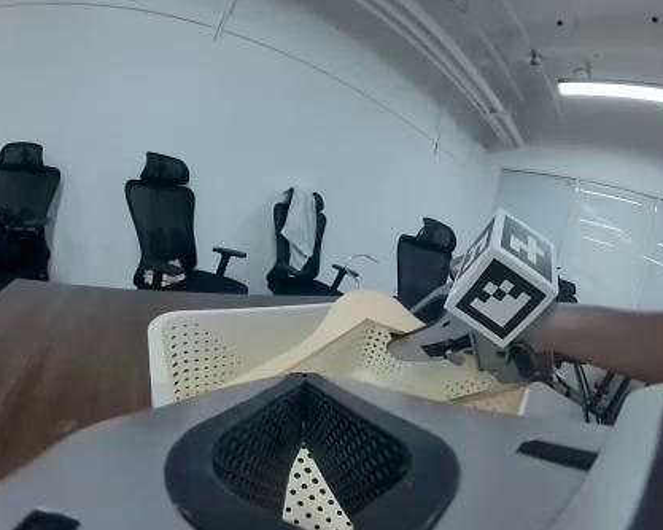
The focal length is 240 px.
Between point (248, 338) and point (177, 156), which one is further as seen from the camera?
point (177, 156)

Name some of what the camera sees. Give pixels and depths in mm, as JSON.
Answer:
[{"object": "basket", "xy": [205, 355], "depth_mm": 225}]

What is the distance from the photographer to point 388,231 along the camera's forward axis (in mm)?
2465

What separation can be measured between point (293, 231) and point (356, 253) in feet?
2.626

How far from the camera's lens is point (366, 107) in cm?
192.1

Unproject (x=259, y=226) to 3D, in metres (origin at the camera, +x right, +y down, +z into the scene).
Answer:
(-0.536, -0.288, 1.741)

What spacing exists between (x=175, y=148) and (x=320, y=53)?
1363mm

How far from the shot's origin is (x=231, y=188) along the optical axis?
5.082 ft

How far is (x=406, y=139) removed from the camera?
2267mm

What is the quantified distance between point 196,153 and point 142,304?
1347 mm

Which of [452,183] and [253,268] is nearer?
[253,268]

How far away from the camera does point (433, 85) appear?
2.291 meters

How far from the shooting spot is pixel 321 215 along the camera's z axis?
6.338 feet

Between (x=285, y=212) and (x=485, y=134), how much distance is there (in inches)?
135.09

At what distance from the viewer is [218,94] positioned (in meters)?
1.293

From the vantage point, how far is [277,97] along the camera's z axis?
4.942 feet

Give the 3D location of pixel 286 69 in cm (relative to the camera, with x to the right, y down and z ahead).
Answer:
(-29.4, -146.0, 146.7)

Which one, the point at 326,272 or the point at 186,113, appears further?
the point at 326,272
